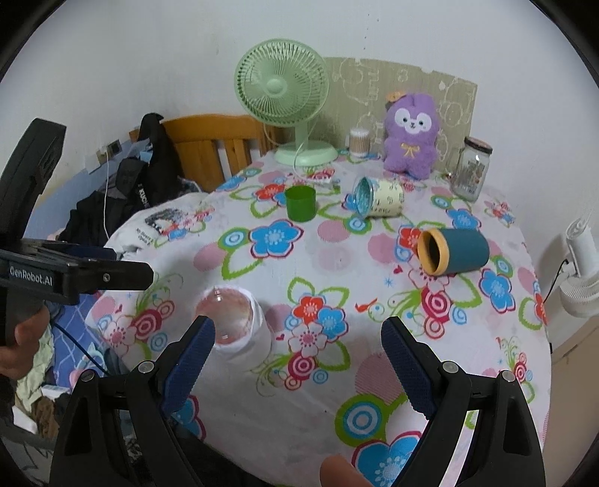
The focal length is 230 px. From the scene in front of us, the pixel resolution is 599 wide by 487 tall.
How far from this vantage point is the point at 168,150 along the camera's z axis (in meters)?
0.804

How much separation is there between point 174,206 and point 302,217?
0.488 metres

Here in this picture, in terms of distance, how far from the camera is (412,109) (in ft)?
1.368

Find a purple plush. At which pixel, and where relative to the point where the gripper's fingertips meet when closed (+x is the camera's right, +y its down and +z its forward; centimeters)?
[411,137], offset (26.1, -31.2, 30.5)

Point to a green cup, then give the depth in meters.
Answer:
(300, 203), 0.360 meters

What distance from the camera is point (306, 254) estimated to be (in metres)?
0.330

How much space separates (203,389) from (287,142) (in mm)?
712

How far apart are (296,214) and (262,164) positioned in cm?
28.2

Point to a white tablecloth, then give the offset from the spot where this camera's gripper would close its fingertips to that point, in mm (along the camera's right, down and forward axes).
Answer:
[337, 262], offset (54, -28, 186)

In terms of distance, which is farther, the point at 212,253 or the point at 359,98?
the point at 359,98

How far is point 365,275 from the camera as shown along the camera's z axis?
296 mm

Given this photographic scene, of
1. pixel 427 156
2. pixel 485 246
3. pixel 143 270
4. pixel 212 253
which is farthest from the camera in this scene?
pixel 427 156

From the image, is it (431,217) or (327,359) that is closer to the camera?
(327,359)

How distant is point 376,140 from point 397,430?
2.148 ft

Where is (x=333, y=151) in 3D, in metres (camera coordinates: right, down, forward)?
(0.097, -0.284, 0.576)

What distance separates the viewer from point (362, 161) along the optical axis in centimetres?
56.2

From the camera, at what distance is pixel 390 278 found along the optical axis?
289 millimetres

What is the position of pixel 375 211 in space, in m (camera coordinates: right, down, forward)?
(0.125, -0.072, 0.351)

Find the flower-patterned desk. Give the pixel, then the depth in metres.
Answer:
(374,375), 0.204 metres

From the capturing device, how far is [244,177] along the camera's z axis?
1.738 feet

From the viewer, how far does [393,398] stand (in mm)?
183

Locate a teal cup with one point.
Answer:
(455, 250)
